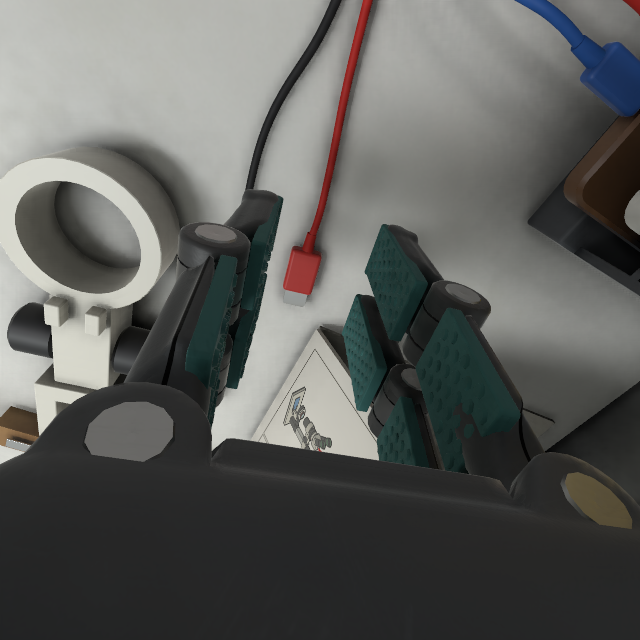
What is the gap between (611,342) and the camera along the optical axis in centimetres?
23.1

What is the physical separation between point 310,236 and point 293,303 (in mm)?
40

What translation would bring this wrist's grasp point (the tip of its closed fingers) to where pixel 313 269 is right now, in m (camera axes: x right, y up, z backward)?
(-0.002, 0.017, -0.061)

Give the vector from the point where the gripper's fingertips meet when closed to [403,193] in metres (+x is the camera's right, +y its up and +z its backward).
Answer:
(0.042, 0.052, -0.049)

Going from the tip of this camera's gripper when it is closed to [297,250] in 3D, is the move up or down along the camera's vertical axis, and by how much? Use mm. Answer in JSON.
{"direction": "up", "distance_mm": 26}

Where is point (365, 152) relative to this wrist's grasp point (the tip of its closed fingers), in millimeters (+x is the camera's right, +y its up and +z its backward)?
(22, 67, -39)

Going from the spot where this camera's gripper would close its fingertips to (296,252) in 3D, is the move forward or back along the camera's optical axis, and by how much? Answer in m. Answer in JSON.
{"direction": "forward", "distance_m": 0.056}

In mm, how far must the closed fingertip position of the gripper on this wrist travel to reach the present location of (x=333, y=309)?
84

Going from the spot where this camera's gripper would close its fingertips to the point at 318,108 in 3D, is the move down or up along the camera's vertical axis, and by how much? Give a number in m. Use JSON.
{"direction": "up", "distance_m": 0.082}

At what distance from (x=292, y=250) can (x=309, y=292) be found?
0.082 ft

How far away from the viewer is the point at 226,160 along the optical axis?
16.8 cm

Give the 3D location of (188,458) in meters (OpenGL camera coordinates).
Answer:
(-0.013, -0.014, -0.037)

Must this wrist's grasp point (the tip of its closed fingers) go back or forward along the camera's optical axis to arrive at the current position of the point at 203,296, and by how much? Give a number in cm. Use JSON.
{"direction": "back", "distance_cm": 6.6}

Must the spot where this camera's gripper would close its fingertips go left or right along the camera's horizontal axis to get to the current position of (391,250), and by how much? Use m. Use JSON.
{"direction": "right", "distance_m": 0.024}

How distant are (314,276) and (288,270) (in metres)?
0.014

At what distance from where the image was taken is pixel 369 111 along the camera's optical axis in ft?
0.522

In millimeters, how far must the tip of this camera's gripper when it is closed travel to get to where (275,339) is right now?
100

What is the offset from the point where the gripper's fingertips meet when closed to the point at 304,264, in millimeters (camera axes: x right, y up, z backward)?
(-7, 19, -59)

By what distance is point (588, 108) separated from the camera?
0.161m

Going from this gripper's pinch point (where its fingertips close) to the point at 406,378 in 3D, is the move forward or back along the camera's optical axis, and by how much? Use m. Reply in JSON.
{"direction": "back", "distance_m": 0.021}
